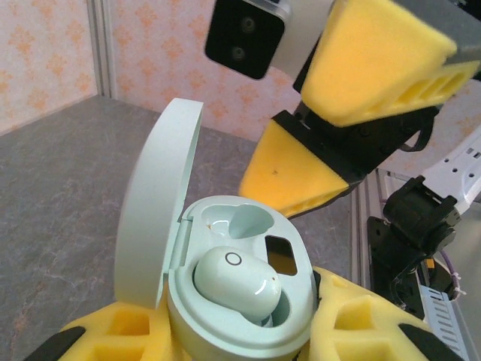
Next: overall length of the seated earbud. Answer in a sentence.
That's around 20 mm.
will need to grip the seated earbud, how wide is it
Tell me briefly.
About 13 mm, judging by the image.
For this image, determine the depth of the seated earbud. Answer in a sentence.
I'd say 66 mm.
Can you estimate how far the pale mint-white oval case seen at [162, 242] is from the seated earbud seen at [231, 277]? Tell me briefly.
Looks like 17 mm.
